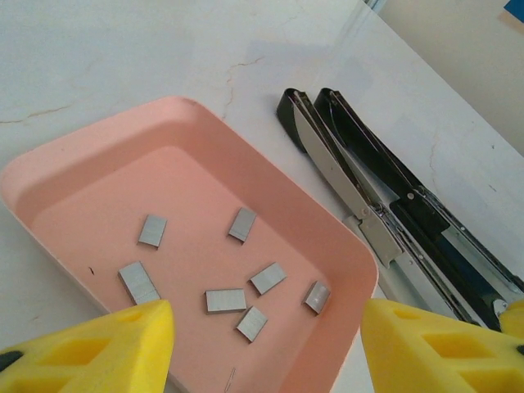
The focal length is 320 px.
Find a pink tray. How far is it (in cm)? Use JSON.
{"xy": [164, 159], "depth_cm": 23.4}
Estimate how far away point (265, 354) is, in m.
0.183
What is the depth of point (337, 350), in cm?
16.4
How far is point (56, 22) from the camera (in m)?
0.276
